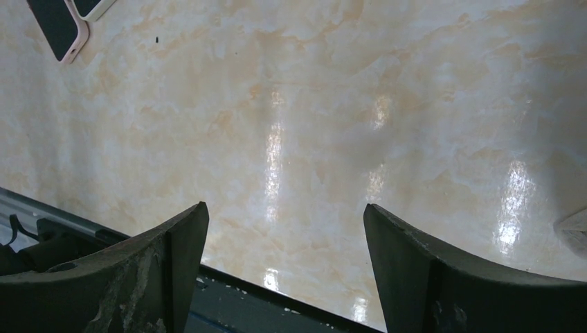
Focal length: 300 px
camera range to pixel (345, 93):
24.9 cm
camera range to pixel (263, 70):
27.8 cm
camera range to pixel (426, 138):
22.9 cm
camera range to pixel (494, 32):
19.8 cm
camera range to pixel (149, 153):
36.9 cm
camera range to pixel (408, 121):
23.2 cm
